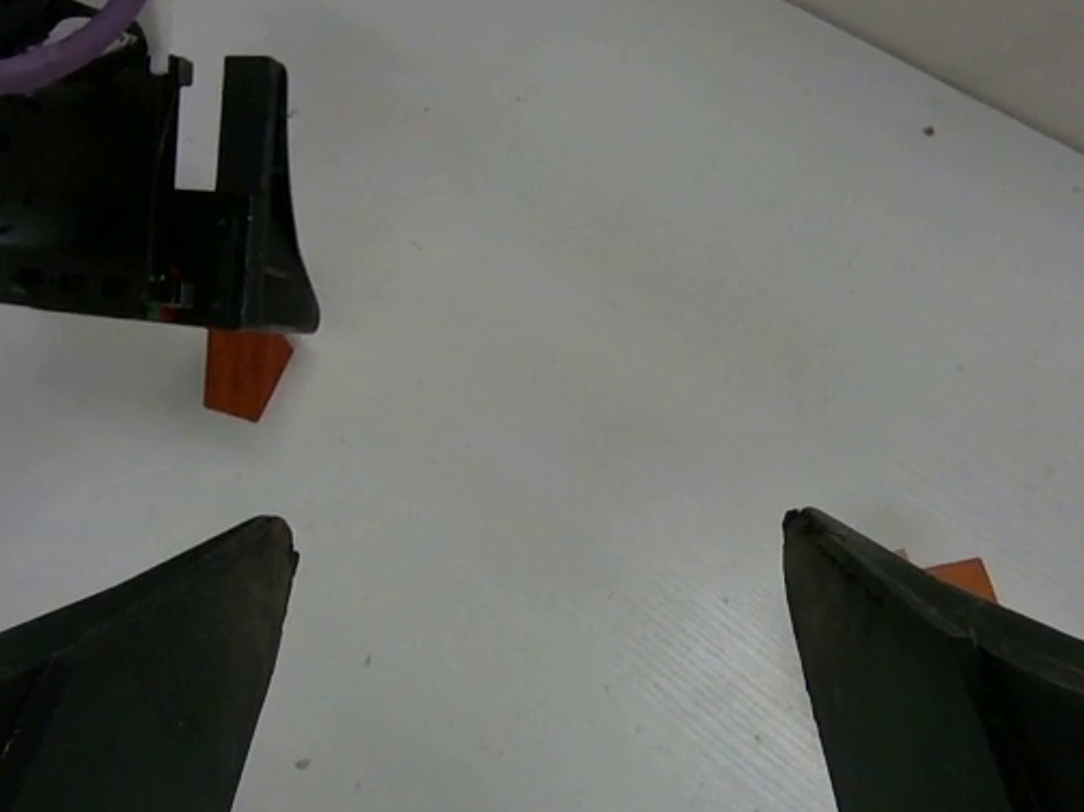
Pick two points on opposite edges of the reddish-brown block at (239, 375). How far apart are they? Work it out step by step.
Real span: about 3.4 cm
Edges: (205, 373), (278, 378)
Span in pixels = sqrt((278 - 205)^2 + (378 - 373)^2) = 73 px
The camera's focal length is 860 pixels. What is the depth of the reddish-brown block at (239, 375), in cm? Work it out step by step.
Depth = focal length * real span / span in pixels = 860 * 3.4 / 73 = 40.1 cm
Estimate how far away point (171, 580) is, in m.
0.11
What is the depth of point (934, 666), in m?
0.09
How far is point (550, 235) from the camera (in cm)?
44.1
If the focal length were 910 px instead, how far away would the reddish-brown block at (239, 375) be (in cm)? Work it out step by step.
Depth = focal length * real span / span in pixels = 910 * 3.4 / 73 = 42.4 cm
